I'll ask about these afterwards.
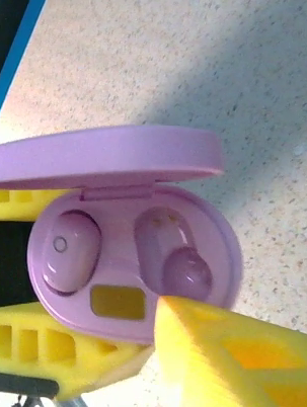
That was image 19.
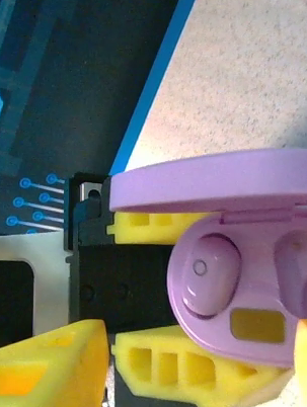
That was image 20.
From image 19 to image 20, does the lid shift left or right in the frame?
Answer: Right.
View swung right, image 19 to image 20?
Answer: No.
